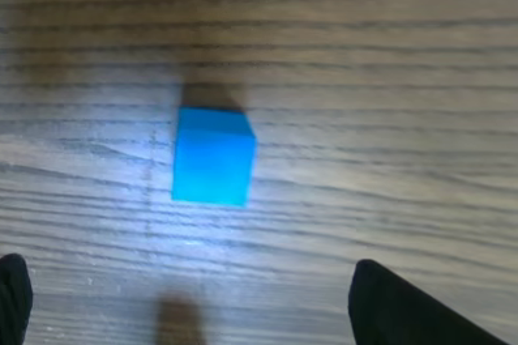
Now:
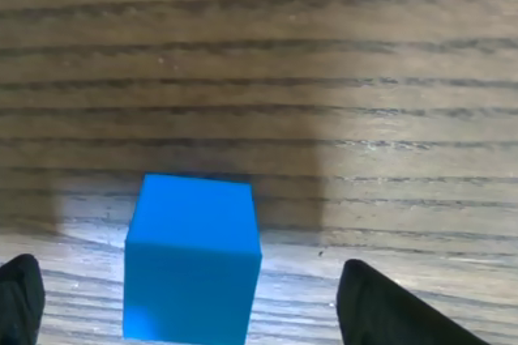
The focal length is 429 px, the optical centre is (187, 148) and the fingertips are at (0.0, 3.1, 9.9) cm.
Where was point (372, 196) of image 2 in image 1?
[325, 122]
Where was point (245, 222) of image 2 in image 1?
[246, 127]
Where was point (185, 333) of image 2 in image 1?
[212, 192]
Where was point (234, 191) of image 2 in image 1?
[235, 118]
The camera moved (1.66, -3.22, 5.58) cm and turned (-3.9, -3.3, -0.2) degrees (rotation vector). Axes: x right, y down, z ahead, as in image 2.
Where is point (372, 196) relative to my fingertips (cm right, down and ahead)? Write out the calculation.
Match in image 1: (325, 122)
Lens distortion: small
With the camera's turn undone = (325, 122) rotated by (3.9, 3.3, 0.2) degrees = (354, 92)
Parallax in y = 92 - 196 = -104 px
Pixels from centre = 92 - 148 = -56 px
Depth = (focal length · move down - pixels from centre · move ahead) / parallax = (429 · (-3.22) - (-56) · 5.58) / (-104) = (-1381.38 - (-312.48)) / (-104) = -1068.9 / (-104) = 10.3 cm
Right of the camera = (x - centre x) · depth / focal length = (372 - 187) · 10.3 / 429 = 4.4 cm
Down from the camera = (y - centre y) · depth / focal length = (196 - 148) · 10.3 / 429 = 1.2 cm
Offset = (right, down, depth) - fingertips = (4.4, 1.2, 10.3) - (0.0, 3.1, 9.9) = (4.4, -1.9, 0.4) cm
Between the fingers? maybe
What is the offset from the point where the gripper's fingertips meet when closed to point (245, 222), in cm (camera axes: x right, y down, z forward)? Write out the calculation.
Match in image 1: (246, 127)
Lens distortion: small
With the camera's turn undone = (246, 127) rotated by (3.9, 3.3, 0.2) degrees = (272, 97)
Parallax in y = 97 - 222 = -125 px
Pixels from centre = 97 - 148 = -51 px
Depth = (focal length · move down - pixels from centre · move ahead) / parallax = (429 · (-3.22) - (-51) · 5.58) / (-125) = (-1381.38 - (-284.58)) / (-125) = -1096.8 / (-125) = 8.8 cm
Right of the camera = (x - centre x) · depth / focal length = (245 - 187) · 8.8 / 429 = 1.2 cm
Down from the camera = (y - centre y) · depth / focal length = (222 - 148) · 8.8 / 429 = 1.5 cm
Offset = (right, down, depth) - fingertips = (1.2, 1.5, 8.8) - (0.0, 3.1, 9.9) = (1.2, -1.6, -1.1) cm
Between the fingers? no
